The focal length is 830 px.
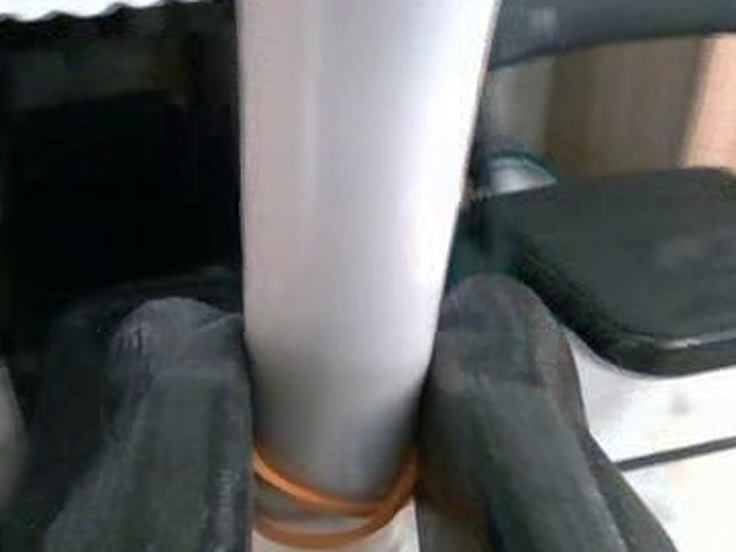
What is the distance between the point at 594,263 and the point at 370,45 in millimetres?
890

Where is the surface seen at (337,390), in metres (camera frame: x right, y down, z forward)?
(-0.003, 0.011, 0.083)

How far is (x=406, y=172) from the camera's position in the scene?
0.237ft

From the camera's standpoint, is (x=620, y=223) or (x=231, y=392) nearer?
(x=231, y=392)

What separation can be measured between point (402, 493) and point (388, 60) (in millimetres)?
50

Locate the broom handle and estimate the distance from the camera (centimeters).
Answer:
[353, 221], 7.4 centimeters

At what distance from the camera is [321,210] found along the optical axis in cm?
7.4

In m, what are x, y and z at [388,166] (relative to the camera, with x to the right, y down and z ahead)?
(0.002, -0.009, 0.071)

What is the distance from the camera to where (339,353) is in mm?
81

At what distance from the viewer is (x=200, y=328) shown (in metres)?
0.088

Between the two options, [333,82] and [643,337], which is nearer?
[333,82]

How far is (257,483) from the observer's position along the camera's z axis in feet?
0.304

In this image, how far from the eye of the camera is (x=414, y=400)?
0.289ft

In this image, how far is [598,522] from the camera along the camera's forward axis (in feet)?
0.214

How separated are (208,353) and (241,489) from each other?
1.8 cm

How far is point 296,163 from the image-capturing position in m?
0.072

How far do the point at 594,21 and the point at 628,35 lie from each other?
4.6cm

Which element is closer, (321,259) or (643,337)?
(321,259)
